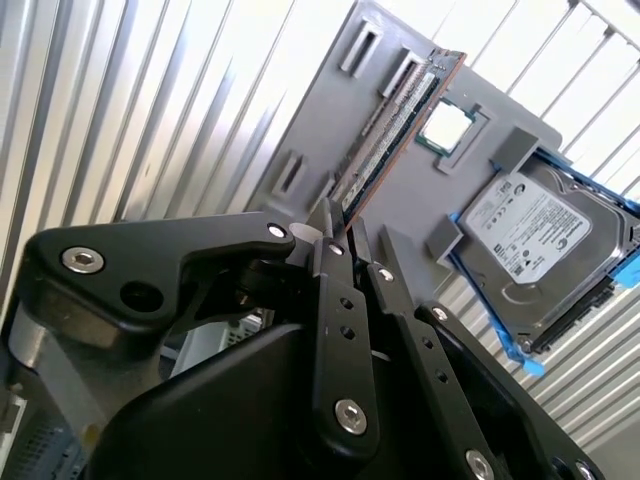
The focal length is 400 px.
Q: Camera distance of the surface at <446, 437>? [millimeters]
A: Approximately 66 millimeters.
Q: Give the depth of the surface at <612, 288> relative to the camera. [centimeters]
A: Approximately 22.7 centimeters.
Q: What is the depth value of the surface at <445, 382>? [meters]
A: Approximately 0.081 meters.
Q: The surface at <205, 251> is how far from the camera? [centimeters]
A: Approximately 8.6 centimeters.
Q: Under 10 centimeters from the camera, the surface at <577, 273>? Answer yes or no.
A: No.
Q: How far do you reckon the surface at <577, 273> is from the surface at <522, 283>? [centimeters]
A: Approximately 3.7 centimeters.
